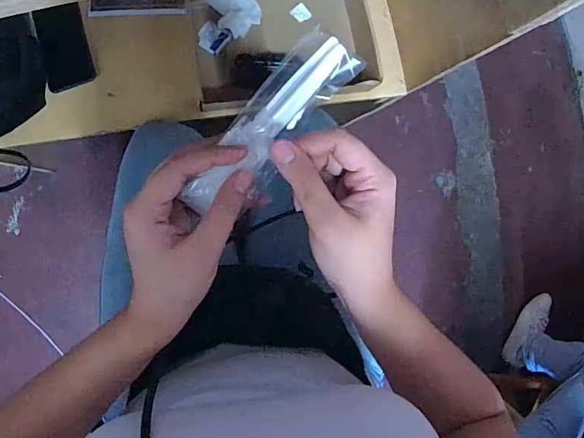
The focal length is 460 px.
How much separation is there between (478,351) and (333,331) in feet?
3.724

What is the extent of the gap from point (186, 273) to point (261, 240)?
1.038 ft

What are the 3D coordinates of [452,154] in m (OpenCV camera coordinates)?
(0.501, -0.183, 1.356)

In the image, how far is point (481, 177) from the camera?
4.467 ft

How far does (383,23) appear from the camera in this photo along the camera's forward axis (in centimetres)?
71.1

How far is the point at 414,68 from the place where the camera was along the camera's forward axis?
2.253 ft

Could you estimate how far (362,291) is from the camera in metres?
0.304

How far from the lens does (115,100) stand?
0.625 meters

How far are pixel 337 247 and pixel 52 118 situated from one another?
523mm

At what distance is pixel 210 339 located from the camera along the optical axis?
1.429 feet

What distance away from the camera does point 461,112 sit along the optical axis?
1.367 m

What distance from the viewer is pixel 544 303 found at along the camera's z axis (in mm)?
1322

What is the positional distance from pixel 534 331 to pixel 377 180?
1.311 m

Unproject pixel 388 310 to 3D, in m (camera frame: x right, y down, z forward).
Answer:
(0.068, 0.064, 0.314)

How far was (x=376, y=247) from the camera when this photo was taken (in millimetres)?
296

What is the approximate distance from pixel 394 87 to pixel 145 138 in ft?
1.342

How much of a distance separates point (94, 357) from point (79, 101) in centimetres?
44.6

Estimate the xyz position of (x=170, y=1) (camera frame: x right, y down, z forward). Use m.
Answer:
(-0.183, -0.341, 0.648)
